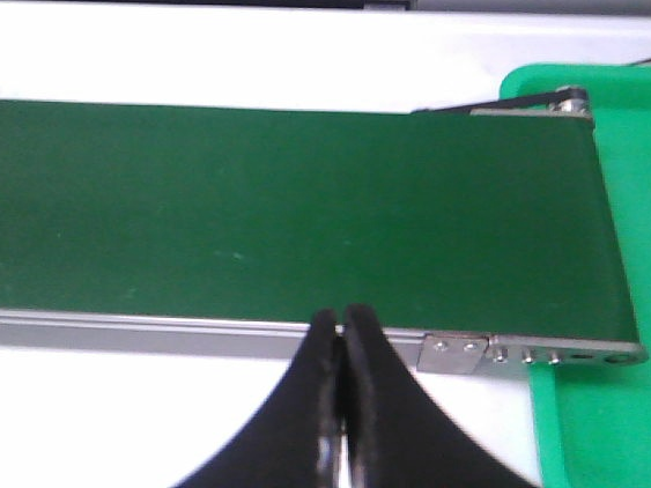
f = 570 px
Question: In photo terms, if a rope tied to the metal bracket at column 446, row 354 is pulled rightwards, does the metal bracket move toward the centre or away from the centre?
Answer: Away from the centre

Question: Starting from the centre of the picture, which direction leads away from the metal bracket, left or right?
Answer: Left

